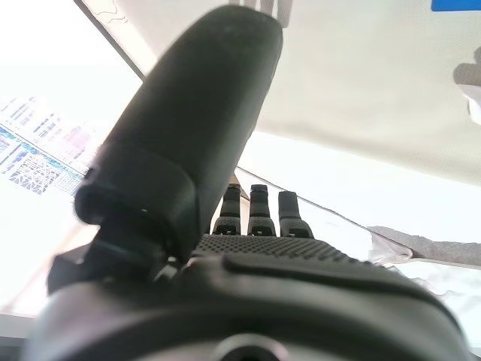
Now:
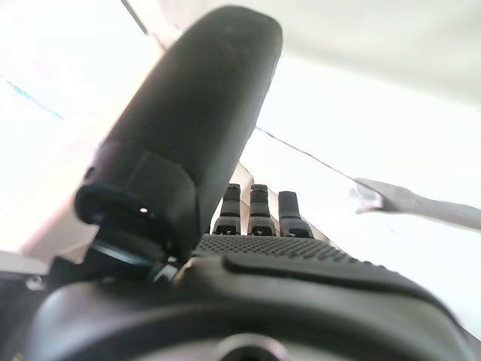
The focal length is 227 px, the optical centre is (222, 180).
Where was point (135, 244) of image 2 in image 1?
on the gripper
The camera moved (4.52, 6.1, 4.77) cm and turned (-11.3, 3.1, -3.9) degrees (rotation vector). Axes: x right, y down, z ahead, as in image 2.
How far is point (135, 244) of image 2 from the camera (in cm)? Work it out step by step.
Match in image 1: it moves with the camera, so can't triangulate
Depth: about 5.0 cm
